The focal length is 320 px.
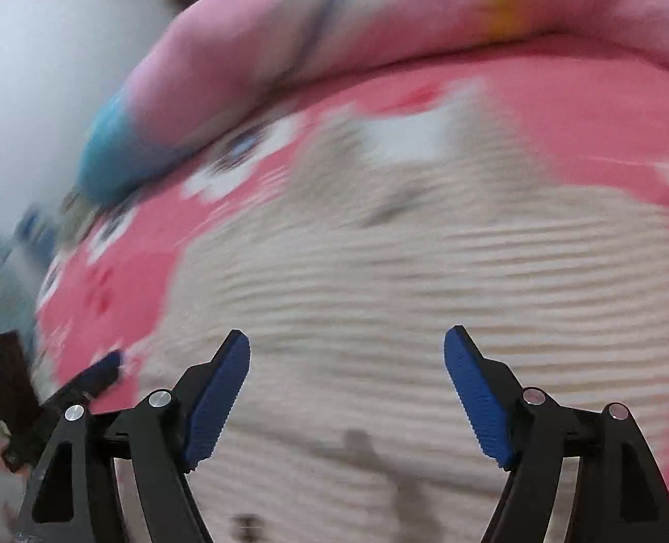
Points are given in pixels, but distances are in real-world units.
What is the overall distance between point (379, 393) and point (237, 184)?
38.8cm

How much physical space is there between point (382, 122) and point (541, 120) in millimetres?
173

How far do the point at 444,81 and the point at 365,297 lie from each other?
34.0 centimetres

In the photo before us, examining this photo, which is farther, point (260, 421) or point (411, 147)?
point (411, 147)

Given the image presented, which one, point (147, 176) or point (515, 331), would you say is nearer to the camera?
point (515, 331)

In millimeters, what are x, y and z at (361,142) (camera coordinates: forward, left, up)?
(288, -26, 122)

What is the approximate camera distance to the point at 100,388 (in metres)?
0.332

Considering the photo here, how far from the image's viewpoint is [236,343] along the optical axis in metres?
0.107

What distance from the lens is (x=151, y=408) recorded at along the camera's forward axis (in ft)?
0.237

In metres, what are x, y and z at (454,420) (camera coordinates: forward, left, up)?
(0.145, -0.061, -0.077)

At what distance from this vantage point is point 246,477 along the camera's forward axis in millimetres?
197

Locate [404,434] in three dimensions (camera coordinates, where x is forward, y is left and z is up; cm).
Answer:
(15.2, -3.6, -8.6)

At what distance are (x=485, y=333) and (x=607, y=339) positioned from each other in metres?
0.073

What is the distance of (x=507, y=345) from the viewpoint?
150 millimetres

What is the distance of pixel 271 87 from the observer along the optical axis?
1.810 feet

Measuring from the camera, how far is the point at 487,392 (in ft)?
0.258

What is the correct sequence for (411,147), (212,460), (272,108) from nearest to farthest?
(212,460) < (411,147) < (272,108)

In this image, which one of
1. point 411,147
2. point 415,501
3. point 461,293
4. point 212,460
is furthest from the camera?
point 411,147

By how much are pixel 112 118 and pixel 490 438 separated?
2.652ft

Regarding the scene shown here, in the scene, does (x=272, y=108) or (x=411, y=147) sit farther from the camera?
(x=272, y=108)

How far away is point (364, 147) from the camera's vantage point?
11.28 inches

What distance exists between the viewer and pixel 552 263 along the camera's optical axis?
0.519ft

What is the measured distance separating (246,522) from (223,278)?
20.9cm
